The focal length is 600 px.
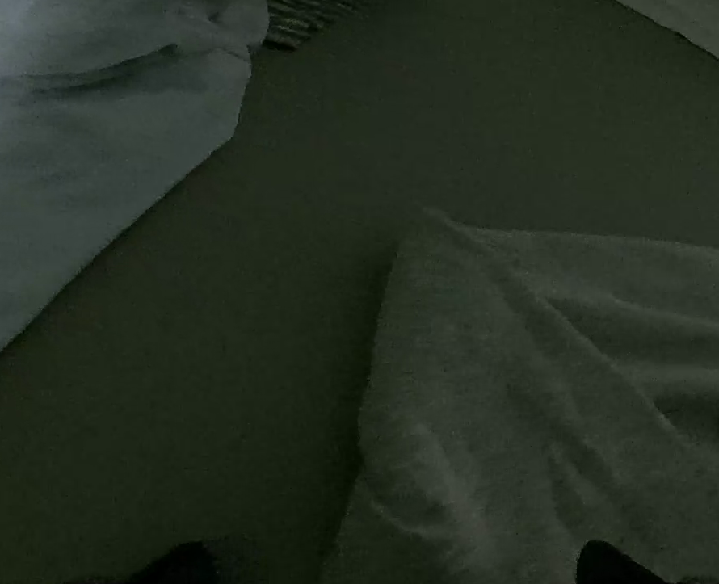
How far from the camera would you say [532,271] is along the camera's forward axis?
0.190 meters

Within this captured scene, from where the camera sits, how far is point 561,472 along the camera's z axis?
0.480 ft

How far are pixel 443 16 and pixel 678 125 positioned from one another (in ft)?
0.483

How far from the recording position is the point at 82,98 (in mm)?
198

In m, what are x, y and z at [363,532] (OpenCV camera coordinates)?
(0.000, 0.057, 0.133)

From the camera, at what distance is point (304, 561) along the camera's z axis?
5.56 inches

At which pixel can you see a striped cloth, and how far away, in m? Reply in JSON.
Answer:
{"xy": [307, 2], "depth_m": 0.288}

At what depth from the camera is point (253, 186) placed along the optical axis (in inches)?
8.31

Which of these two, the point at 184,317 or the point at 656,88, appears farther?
the point at 656,88

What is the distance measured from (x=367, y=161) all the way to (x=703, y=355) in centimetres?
14.2

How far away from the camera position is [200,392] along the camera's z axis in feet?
0.536

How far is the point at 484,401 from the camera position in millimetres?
153

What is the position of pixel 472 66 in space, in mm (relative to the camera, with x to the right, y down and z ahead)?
(55, -116, 286)

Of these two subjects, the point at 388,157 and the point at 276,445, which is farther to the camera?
the point at 388,157

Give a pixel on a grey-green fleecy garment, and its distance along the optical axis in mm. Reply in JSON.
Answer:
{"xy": [557, 401], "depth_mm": 155}

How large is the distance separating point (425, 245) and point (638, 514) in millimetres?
101

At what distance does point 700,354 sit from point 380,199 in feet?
0.414

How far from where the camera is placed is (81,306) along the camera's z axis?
172 mm

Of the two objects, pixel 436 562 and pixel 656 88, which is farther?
pixel 656 88
